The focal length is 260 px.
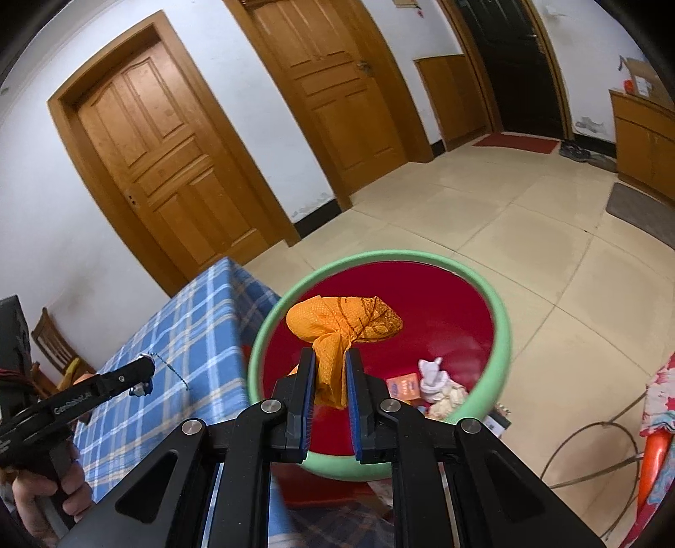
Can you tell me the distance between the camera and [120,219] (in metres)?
1.215

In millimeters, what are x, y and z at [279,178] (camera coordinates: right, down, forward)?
(-329, -691, 1513)

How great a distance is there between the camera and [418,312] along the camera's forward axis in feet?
1.058

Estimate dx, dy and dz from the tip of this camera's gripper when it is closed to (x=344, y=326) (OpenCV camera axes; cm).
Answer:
(0.5, -1.7, 0.0)

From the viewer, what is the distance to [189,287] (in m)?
0.456

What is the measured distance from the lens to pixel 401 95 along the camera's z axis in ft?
5.150

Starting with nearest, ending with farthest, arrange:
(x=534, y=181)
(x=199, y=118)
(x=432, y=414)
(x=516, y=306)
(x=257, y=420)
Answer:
(x=257, y=420)
(x=432, y=414)
(x=516, y=306)
(x=534, y=181)
(x=199, y=118)

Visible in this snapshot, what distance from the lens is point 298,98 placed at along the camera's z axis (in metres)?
1.319

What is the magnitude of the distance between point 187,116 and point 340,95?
1.113 metres

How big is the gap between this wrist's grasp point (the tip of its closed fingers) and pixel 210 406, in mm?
162

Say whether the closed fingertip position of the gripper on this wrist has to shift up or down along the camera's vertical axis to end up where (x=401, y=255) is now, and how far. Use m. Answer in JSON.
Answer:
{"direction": "up", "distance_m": 0.073}

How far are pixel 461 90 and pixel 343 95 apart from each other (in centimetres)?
114.9

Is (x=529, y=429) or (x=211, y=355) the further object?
(x=529, y=429)

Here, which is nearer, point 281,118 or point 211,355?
point 211,355

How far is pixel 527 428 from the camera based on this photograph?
0.436 meters

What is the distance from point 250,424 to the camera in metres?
0.066

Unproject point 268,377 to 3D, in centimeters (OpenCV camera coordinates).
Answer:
(-6.4, 9.0, 24.8)

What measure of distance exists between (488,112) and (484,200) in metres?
1.560

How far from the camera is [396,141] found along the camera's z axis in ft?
6.337

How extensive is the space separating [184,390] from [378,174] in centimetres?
212.7

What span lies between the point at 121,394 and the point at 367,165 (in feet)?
6.899

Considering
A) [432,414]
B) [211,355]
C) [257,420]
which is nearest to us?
[257,420]

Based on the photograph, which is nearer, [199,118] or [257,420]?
[257,420]

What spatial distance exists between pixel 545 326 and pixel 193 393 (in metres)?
0.878

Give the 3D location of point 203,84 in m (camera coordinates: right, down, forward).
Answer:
(-0.750, -1.192, 1.033)

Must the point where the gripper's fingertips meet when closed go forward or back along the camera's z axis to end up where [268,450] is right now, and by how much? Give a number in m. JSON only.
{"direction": "back", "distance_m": 0.067}

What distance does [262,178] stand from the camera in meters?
1.470
